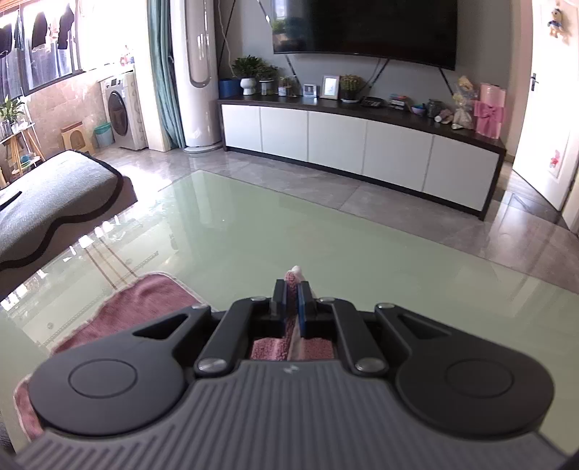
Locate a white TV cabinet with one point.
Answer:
[362,152]

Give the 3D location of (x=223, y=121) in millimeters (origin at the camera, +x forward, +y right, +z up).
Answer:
(1919, -515, 786)

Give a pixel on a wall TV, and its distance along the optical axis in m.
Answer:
[366,28], 1.228 m

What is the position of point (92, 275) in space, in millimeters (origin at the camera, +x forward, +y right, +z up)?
(358, -332, -85)

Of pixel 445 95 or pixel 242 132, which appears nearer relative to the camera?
pixel 445 95

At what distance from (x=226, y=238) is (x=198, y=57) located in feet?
6.235

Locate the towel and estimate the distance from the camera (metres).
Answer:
(144, 303), 0.307 metres

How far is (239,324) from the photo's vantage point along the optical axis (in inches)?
3.01

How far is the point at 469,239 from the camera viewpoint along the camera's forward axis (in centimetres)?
112.9

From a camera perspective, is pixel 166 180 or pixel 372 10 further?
pixel 166 180

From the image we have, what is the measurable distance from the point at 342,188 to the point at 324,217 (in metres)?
1.098

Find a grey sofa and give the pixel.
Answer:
(50,202)

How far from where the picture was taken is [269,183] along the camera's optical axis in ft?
5.250

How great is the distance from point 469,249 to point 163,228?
123.2cm

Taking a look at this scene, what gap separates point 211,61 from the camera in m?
1.778

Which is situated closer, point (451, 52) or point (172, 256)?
point (172, 256)

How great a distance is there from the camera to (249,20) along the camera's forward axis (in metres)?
1.637

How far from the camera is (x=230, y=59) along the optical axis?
73.86 inches

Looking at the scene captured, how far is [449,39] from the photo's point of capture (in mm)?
1004

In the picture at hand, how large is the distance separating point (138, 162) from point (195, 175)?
184.4 centimetres

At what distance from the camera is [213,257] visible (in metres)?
0.396
